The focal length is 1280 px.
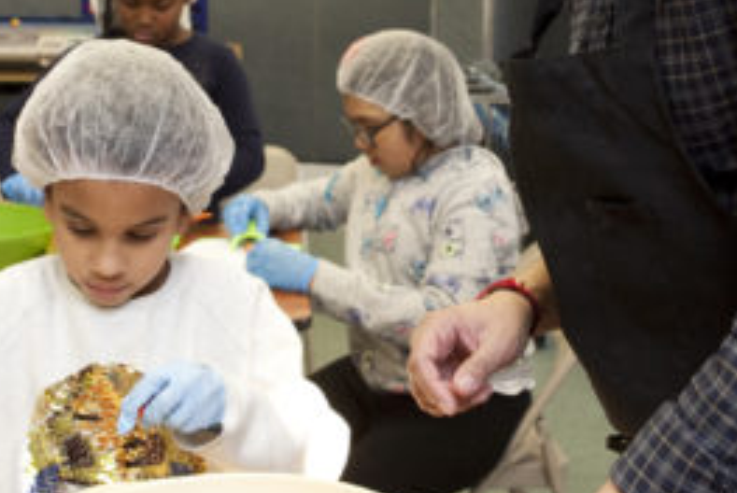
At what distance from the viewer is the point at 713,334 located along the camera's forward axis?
40.7 inches

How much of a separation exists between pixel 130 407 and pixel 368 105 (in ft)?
4.80

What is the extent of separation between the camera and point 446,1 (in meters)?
7.67

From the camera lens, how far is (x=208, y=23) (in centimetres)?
757

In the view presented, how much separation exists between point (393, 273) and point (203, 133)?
1.13 meters

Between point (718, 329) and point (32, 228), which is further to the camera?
point (32, 228)

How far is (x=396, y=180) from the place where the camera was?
293cm

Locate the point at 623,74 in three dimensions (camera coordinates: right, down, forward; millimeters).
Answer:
(205, -139, 1021)

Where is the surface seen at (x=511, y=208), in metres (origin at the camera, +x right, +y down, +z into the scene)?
(0.31, -0.08, 2.80)

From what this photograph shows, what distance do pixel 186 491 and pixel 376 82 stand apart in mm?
1667

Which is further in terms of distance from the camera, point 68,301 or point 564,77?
point 68,301

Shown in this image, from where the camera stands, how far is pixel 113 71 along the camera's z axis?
5.76ft

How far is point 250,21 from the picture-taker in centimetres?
769

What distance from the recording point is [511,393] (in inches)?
105

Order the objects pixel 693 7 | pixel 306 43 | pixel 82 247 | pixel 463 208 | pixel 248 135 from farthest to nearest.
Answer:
pixel 306 43 → pixel 248 135 → pixel 463 208 → pixel 82 247 → pixel 693 7

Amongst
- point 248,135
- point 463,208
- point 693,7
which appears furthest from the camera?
point 248,135

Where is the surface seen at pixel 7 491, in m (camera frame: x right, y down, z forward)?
(-0.48, 0.32, 1.74)

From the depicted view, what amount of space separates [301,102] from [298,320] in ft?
17.3

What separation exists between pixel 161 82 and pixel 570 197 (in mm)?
835

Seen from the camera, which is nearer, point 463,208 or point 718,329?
point 718,329

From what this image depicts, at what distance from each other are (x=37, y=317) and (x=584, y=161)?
96 cm

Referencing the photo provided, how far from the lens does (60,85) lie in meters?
1.75

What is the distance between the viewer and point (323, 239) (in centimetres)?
671
